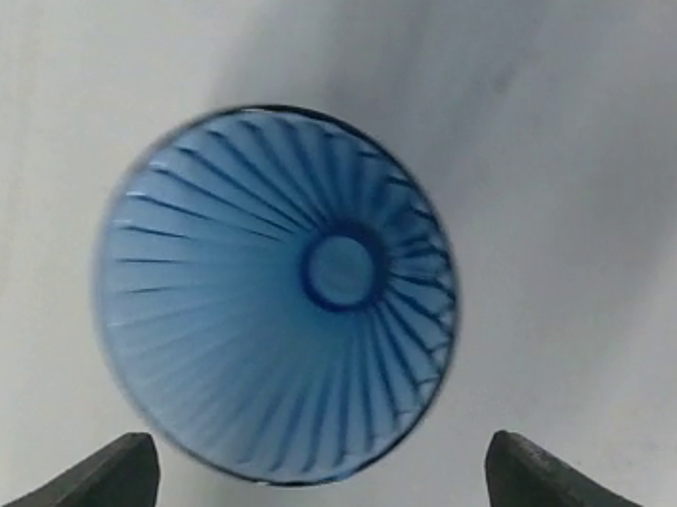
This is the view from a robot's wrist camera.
Q1. Could you estimate how far the small blue ribbed cone dripper at column 276, row 289 is from the fingertips of the gripper?
A1. The distance separating the small blue ribbed cone dripper at column 276, row 289 from the fingertips is 103 mm.

